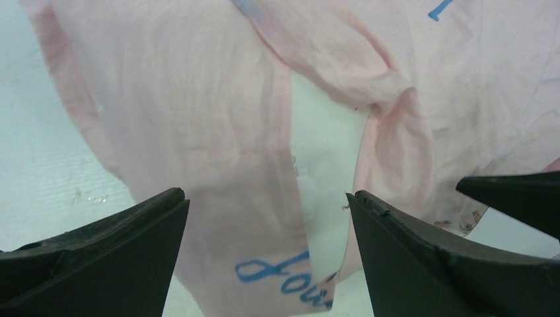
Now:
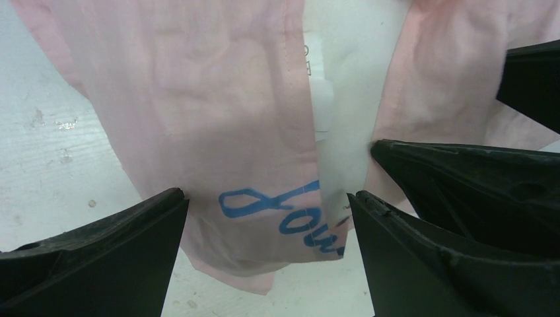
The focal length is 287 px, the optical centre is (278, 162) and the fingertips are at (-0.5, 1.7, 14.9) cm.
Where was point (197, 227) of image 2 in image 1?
[217, 291]
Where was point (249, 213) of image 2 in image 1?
[258, 278]
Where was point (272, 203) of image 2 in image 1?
[274, 270]
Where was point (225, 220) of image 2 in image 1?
[240, 284]
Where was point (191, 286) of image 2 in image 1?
out of view
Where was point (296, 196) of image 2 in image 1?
[292, 264]
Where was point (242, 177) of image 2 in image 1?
[251, 251]
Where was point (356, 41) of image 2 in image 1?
[330, 146]
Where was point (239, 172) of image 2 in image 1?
[249, 247]
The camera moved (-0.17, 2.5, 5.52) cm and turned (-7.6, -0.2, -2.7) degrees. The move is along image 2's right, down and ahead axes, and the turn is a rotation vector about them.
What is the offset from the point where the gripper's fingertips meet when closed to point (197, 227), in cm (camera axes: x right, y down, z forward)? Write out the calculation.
In image 1: (217, 291)
Lens distortion: small
With the camera's turn undone = (217, 291) rotated by (7.6, 0.2, 2.7) degrees = (216, 245)
Shift in x = 216 - 197 = 19 px
Pixels from centre = 216 - 278 = -62 px
Depth = (focal length * move right - pixels from centre * move ahead) / shift = (287 * (-0.17) - (-62) * 5.52) / 19 = (-48.79 - (-342.24)) / 19 = 293.45 / 19 = 15.4 cm
Right of the camera = (x - centre x) * depth / focal length = (197 - 278) * 15.4 / 287 = -4.3 cm
Down from the camera = (y - centre y) * depth / focal length = (227 - 162) * 15.4 / 287 = 3.5 cm
Offset = (right, down, depth) - fingertips = (-4.3, 3.5, 15.4) - (-0.5, 1.7, 14.9) = (-3.8, 1.8, 0.5) cm
Is that point where the fingertips would close? maybe
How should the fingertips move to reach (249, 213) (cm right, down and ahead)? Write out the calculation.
In image 1: (258, 278)
Lens distortion: small
With the camera's turn undone = (258, 278) rotated by (7.6, 0.2, 2.7) degrees = (256, 235)
Shift in y = 235 - 213 = 22 px
Pixels from centre = 235 - 162 = 73 px
Depth = (focal length * move down - pixels from centre * move ahead) / shift = (287 * 2.5 - 73 * 5.52) / 22 = (717.5 - 402.96) / 22 = 314.54 / 22 = 14.3 cm
Right of the camera = (x - centre x) * depth / focal length = (249 - 278) * 14.3 / 287 = -1.4 cm
Down from the camera = (y - centre y) * depth / focal length = (213 - 162) * 14.3 / 287 = 2.5 cm
Offset = (right, down, depth) - fingertips = (-1.4, 2.5, 14.3) - (-0.5, 1.7, 14.9) = (-0.9, 0.8, -0.6) cm
Is that point where the fingertips would close? yes
